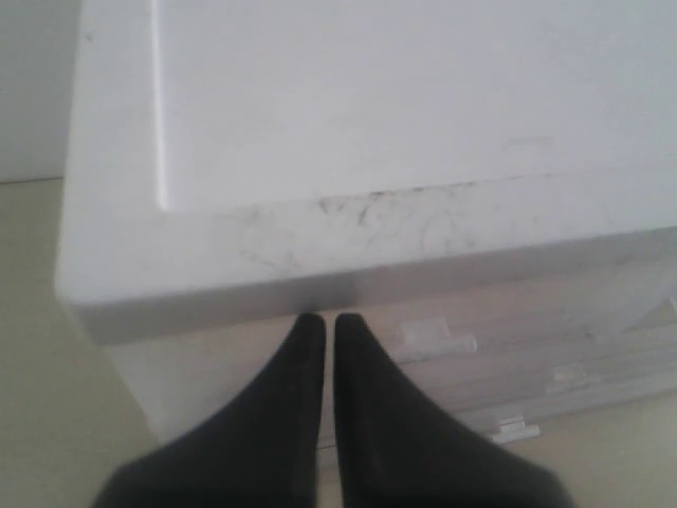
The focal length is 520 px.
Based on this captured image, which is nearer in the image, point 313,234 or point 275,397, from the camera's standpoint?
point 275,397

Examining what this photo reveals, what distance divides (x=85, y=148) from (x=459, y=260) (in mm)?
89

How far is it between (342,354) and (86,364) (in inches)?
11.30

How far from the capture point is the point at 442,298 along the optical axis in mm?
142

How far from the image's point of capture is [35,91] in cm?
34.0

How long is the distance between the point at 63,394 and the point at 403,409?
1.010 ft

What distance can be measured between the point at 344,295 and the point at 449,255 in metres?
0.027

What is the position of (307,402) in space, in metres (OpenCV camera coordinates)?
(-0.004, 0.026, 0.080)

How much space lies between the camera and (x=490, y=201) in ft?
0.397

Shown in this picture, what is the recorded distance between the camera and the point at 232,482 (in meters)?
0.053

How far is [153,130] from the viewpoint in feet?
0.433

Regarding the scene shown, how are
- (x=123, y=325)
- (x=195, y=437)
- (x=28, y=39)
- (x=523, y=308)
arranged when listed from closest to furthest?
(x=195, y=437) < (x=123, y=325) < (x=523, y=308) < (x=28, y=39)

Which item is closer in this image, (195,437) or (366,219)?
(195,437)

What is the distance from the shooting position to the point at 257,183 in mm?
127

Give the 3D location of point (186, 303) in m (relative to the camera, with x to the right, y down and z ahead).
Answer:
(-0.032, 0.016, 0.113)

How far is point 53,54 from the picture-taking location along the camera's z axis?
0.322 meters

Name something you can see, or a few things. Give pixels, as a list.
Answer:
- chest (369, 105)

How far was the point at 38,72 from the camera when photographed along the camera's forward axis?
329mm
